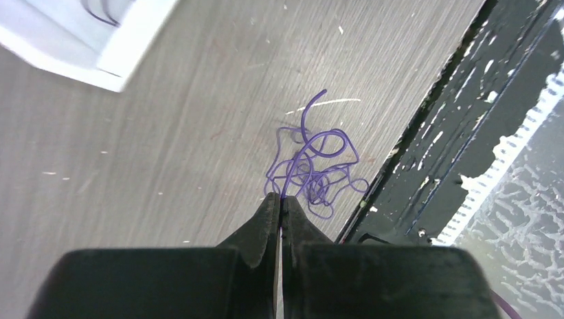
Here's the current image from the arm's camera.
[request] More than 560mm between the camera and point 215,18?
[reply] nope
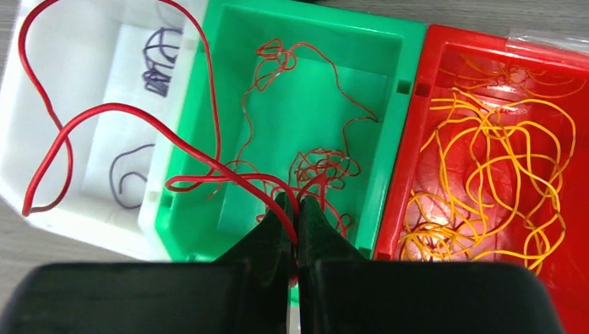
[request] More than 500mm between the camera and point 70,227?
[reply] nope
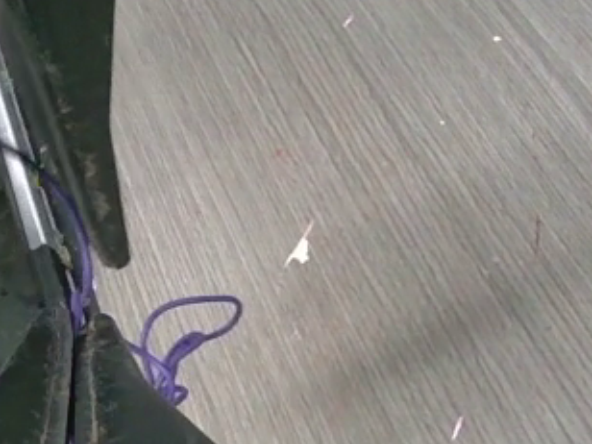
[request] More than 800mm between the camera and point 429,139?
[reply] nope
